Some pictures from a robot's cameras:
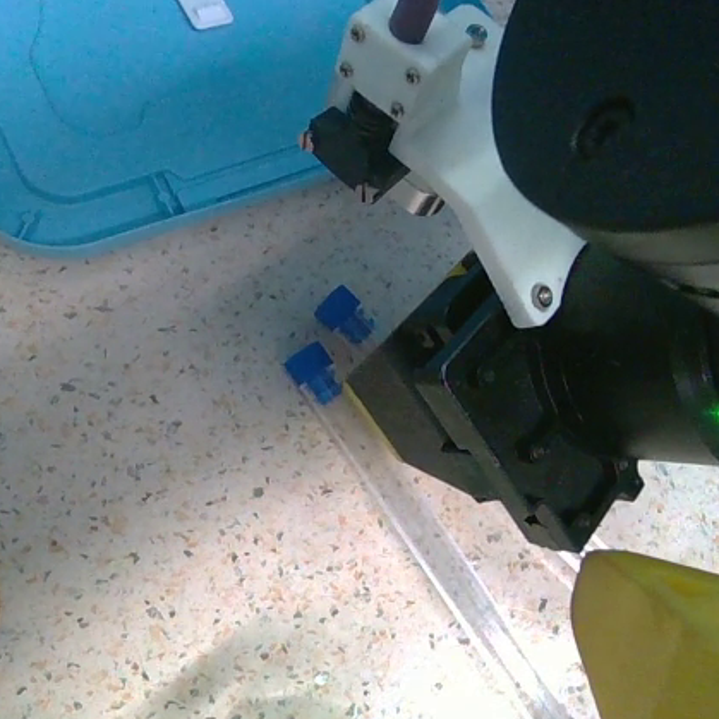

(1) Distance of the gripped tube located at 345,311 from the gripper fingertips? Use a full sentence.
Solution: Measured at the fingertips, my distance to the gripped tube located at 345,311 is 16.8 centimeters.
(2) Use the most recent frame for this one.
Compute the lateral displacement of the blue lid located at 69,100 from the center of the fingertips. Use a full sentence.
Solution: The side-to-side move that centers the gripper on the blue lid located at 69,100 is 8.4 centimeters to the left.
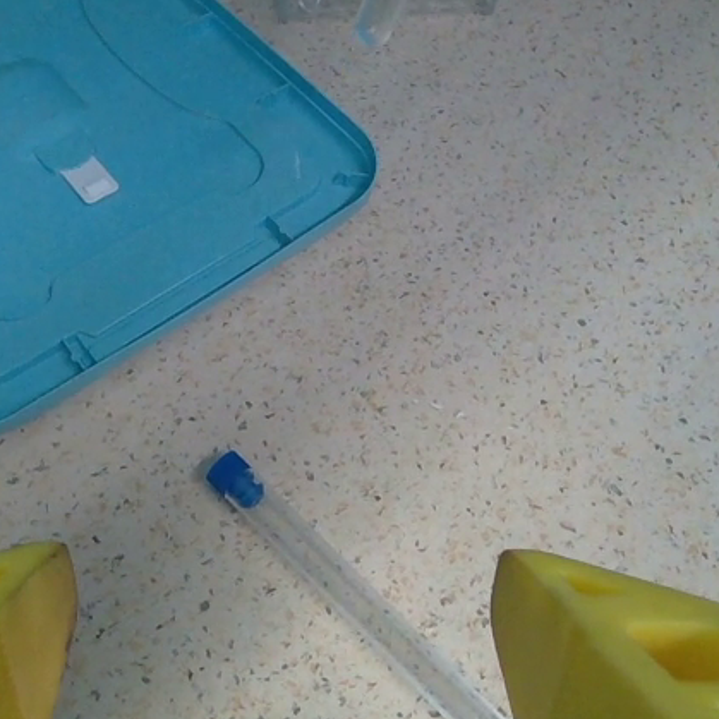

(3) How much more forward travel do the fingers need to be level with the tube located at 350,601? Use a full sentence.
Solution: The forward distance from the fingertips along the tool axis to the tube located at 350,601 is 10.3 centimeters.
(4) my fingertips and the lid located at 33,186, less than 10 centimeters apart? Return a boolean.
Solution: false
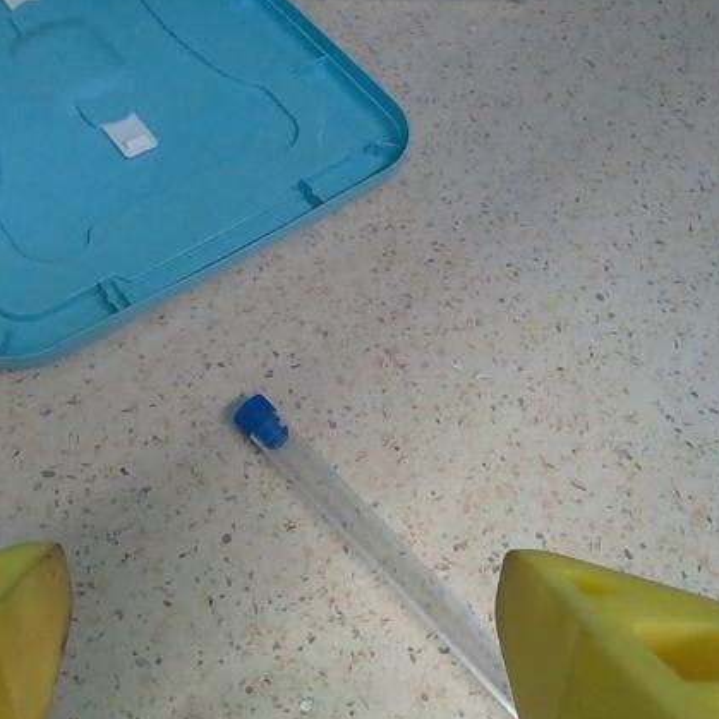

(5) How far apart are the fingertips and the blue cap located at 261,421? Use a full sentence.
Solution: The gap from the gripper tips to the blue cap located at 261,421 is around 16.9 centimeters.
